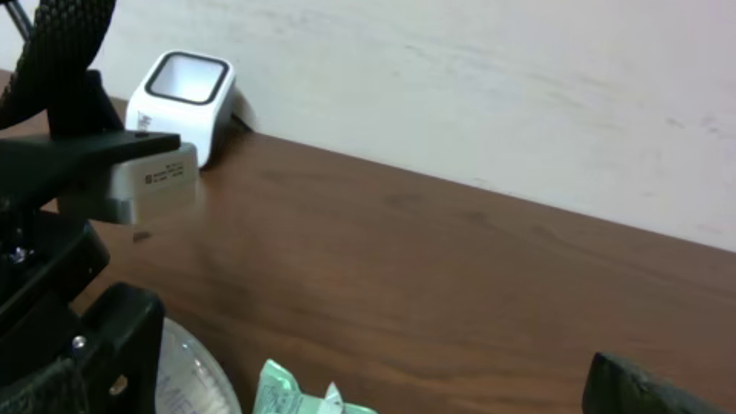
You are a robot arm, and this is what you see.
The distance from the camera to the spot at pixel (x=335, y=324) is 35.5 cm.
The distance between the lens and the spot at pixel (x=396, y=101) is 58.2 cm.
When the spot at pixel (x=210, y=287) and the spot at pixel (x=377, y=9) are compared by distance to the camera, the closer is the spot at pixel (x=210, y=287).
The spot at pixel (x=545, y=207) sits 62.1 cm from the camera.
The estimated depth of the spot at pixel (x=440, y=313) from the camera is 39.5 cm.
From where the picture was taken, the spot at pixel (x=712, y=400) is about 38.5 cm away.
